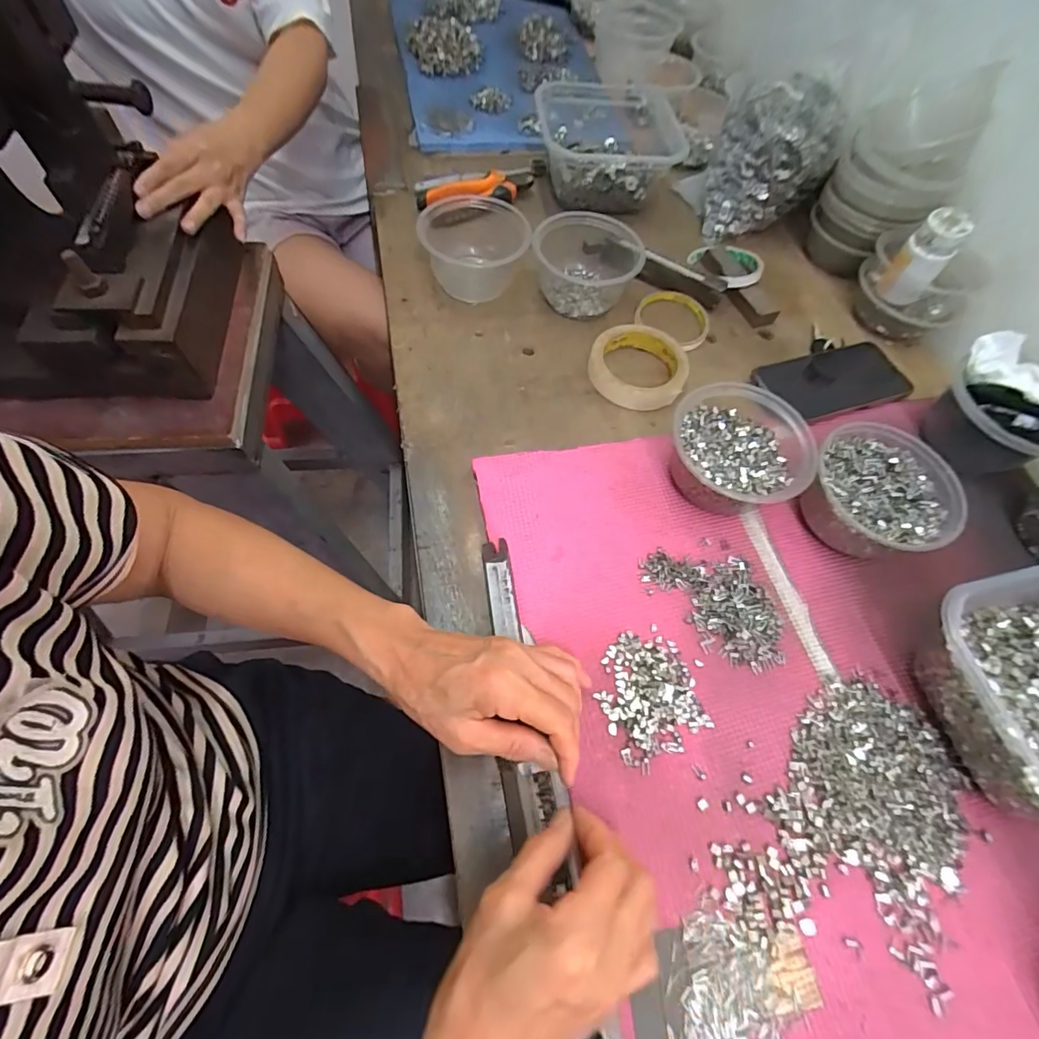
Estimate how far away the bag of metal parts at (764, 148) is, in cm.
60.4
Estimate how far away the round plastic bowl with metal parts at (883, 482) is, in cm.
42.2
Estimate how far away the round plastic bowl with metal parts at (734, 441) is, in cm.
42.8
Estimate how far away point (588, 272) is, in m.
0.52
